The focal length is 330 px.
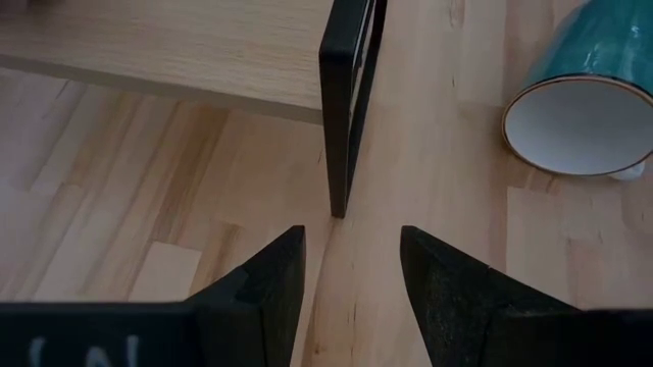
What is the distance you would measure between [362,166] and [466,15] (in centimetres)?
21.1

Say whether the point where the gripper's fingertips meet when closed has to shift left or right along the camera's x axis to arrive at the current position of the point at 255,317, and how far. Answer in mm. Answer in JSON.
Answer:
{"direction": "left", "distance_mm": 22}

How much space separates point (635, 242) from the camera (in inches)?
10.24

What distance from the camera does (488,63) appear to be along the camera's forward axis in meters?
0.32

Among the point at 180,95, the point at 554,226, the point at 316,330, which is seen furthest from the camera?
the point at 554,226

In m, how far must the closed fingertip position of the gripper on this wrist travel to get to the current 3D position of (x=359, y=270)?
0.15

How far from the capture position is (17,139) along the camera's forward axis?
29.2 centimetres

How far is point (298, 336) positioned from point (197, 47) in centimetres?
19.5

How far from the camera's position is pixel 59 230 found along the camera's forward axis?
0.26m

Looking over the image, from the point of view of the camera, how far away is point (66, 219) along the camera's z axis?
26.5 centimetres

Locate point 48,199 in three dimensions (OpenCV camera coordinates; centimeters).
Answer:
(-23.3, 1.0, 27.1)

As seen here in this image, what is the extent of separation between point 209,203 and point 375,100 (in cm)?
17.4

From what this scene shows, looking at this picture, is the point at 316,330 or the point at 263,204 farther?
the point at 263,204

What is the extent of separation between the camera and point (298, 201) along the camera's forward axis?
0.892 feet

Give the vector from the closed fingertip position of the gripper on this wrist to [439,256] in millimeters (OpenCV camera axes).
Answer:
(17, -2, -28)

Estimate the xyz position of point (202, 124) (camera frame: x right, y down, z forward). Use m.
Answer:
(-0.114, -0.056, 0.297)

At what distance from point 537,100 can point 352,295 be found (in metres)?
0.20

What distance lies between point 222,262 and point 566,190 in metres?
0.29

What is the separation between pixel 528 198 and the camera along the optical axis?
10.77 inches

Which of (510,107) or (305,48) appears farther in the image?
(510,107)

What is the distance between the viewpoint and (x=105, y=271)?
0.25 meters

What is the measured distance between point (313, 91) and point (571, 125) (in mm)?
216

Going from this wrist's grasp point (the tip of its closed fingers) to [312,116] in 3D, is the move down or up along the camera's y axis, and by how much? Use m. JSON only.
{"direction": "up", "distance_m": 0.048}

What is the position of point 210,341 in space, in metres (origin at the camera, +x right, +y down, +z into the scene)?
(-0.013, 0.017, 0.036)

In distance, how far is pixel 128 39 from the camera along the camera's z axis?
146 mm

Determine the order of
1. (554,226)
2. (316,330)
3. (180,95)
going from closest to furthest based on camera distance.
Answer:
(180,95) → (316,330) → (554,226)
